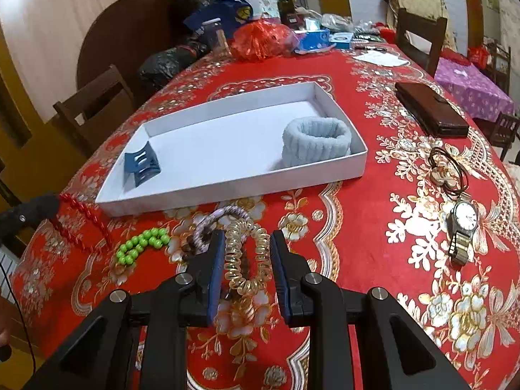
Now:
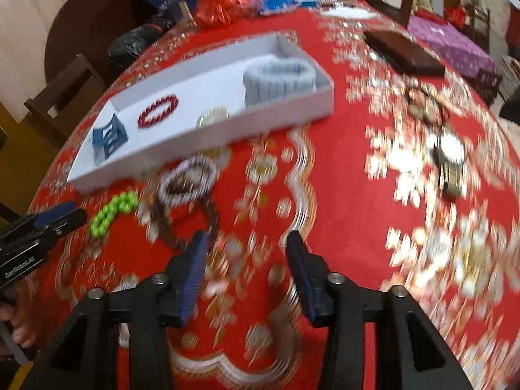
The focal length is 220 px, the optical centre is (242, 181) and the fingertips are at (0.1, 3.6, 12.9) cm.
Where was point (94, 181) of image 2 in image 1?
[123, 208]
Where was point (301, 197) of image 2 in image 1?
[326, 257]
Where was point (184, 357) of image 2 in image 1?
[203, 387]
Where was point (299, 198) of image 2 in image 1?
[324, 258]
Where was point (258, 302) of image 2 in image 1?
[277, 347]
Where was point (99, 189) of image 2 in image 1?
[128, 217]
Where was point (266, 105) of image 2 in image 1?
[303, 166]
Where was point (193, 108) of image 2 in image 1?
[228, 150]
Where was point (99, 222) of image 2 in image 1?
[126, 250]
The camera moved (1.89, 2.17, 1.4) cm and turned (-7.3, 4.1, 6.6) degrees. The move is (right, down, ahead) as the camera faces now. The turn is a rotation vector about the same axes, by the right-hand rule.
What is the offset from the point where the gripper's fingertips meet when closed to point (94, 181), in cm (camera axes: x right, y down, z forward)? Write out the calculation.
Match in image 1: (123, 208)
Lens distortion: too large to triangulate
Estimated depth ≈ 23.1 cm
Right of the camera ≈ -18.6 cm
Down from the camera ≈ 0.1 cm
Offset = (right, down, depth) - fingertips = (-18.6, 0.1, 23.1) - (0.1, 3.6, 12.9) = (-18.7, -3.5, 10.2) cm
Would closing now pinch that exact spot? no
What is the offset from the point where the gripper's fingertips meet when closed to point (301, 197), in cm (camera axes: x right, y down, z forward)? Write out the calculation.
Match in image 1: (326, 257)
Lens distortion: too large to triangulate
Estimated depth ≈ 16.2 cm
Right of the camera ≈ 4.5 cm
Down from the camera ≈ 1.3 cm
Offset = (right, down, depth) - fingertips = (4.5, 1.3, 16.2) - (0.1, 3.6, 12.9) = (4.4, -2.3, 3.3) cm
Would closing now pinch that exact spot? no
